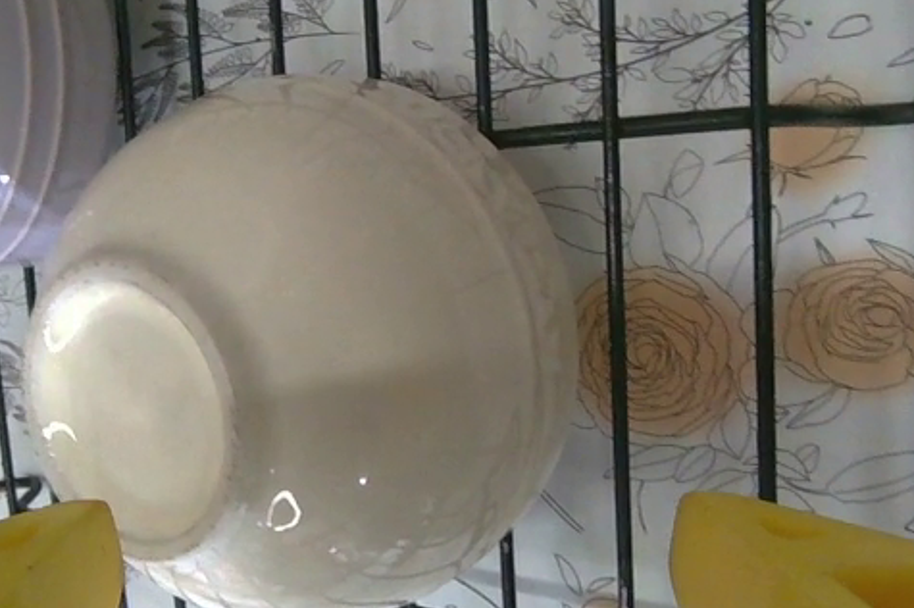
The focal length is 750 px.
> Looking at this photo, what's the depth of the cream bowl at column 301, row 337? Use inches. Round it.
The depth is 4 in.
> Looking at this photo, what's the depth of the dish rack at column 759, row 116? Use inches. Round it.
The depth is 6 in.
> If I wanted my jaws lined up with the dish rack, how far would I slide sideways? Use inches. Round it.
My estimate is 3 in right.
